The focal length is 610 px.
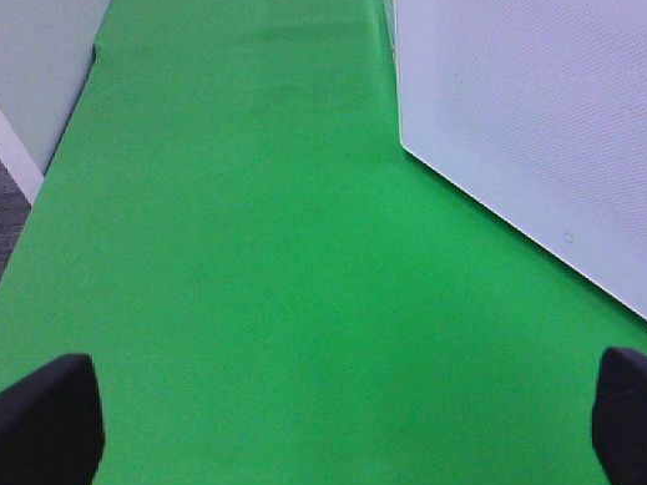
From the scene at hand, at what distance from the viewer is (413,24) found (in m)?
0.394

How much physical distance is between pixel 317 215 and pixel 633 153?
0.758 feet

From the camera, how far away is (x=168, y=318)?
1.394 feet

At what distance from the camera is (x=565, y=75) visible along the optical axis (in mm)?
315

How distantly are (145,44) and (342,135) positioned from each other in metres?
0.270

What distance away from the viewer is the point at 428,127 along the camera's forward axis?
446 millimetres

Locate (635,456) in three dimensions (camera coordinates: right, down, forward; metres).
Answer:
(0.054, 0.037, 0.106)

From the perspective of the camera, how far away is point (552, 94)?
330mm

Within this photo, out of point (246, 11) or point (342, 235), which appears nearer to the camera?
point (342, 235)

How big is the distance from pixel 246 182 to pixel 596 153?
0.274m

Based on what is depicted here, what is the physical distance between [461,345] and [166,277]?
0.214 metres

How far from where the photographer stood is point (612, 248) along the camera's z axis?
0.359 metres

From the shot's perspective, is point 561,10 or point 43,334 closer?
point 561,10

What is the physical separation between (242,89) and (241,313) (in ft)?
0.845

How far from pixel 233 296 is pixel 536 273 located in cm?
20.7

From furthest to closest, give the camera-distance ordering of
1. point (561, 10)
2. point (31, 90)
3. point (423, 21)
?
point (31, 90)
point (423, 21)
point (561, 10)

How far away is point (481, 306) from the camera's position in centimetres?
39.9

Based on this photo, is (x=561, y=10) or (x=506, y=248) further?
(x=506, y=248)

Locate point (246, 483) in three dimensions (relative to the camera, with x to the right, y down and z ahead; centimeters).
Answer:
(-4.2, 13.3, 34.5)

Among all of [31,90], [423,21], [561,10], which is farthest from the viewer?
[31,90]

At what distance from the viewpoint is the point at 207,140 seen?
0.545 m

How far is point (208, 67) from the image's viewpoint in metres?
0.618

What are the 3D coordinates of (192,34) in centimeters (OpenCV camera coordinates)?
(-13.9, -22.2, 66.3)
